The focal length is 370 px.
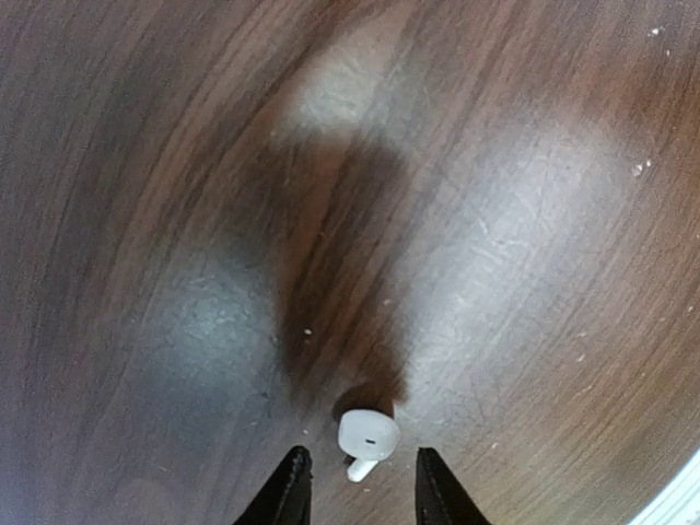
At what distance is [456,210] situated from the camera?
9.0 cm

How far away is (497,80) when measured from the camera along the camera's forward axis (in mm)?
80

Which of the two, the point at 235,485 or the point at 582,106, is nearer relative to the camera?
the point at 582,106

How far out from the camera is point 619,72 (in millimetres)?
80

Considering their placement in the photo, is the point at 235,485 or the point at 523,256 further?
the point at 235,485

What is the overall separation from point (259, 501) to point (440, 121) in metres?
0.095

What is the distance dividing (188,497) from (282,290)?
0.330ft

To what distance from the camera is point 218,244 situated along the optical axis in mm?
89

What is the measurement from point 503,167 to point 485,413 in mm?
77

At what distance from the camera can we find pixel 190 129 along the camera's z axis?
0.080m

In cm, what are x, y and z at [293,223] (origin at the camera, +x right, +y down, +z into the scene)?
(-1.6, -1.2, 8.9)

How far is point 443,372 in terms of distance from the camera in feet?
0.343

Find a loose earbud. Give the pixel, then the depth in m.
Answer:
(369,434), 0.098 m

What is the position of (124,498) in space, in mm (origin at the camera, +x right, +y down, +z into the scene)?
(-103, 99, 119)

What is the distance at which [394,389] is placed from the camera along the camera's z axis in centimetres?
10.5

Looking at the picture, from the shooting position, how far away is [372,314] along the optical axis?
0.320 feet

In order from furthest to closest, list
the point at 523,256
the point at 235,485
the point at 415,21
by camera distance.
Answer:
the point at 235,485 > the point at 523,256 > the point at 415,21

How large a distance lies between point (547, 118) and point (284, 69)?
0.225 ft
